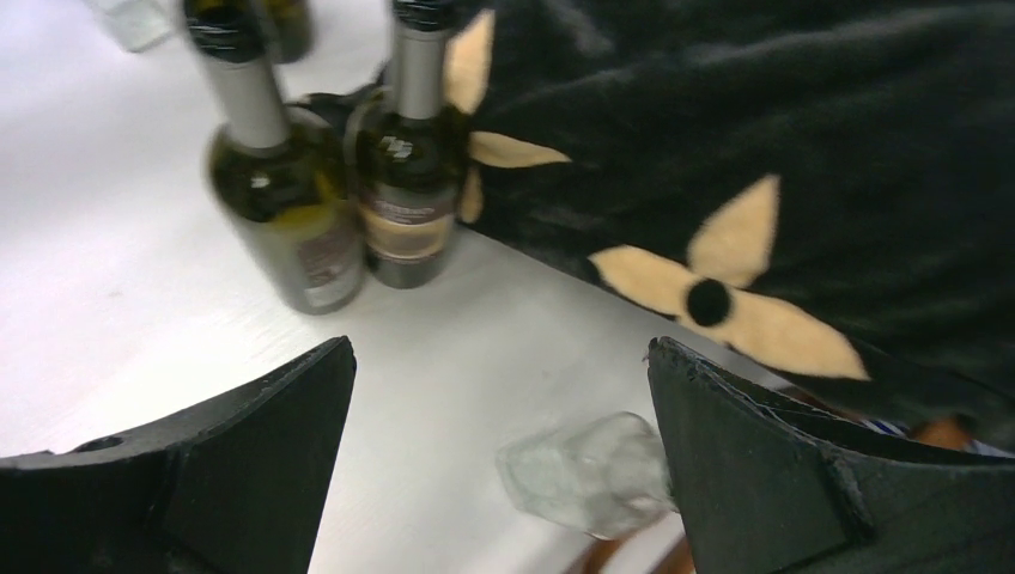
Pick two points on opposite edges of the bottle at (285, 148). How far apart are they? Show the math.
Actual span: about 6.6 cm
Opposite edges: (207, 168), (334, 137)
Apparent span = sqrt((334 - 207)^2 + (168 - 137)^2) = 131 px
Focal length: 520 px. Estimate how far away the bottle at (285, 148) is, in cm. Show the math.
Distance = focal length * actual span / apparent span = 520 * 6.6 / 131 = 26.2 cm
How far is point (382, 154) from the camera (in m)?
0.288
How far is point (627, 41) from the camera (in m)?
0.289
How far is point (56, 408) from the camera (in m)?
0.380
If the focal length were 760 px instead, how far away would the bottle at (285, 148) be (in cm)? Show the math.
Distance = focal length * actual span / apparent span = 760 * 6.6 / 131 = 38.3 cm
